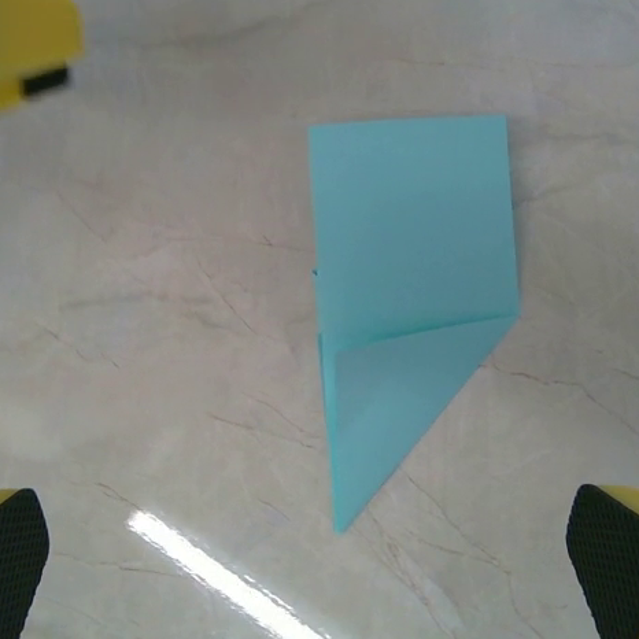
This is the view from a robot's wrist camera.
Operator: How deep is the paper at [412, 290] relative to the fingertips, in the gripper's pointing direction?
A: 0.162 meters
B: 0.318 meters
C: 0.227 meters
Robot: A: 0.162 meters
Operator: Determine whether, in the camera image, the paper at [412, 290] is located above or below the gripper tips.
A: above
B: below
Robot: A: above
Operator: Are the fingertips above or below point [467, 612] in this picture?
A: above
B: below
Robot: A: above
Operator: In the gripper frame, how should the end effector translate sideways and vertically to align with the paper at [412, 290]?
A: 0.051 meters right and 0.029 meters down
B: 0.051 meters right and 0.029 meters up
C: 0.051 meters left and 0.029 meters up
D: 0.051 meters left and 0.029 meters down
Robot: A: 0.051 meters right and 0.029 meters down
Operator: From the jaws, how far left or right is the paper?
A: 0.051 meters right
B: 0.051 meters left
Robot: A: 0.051 meters right
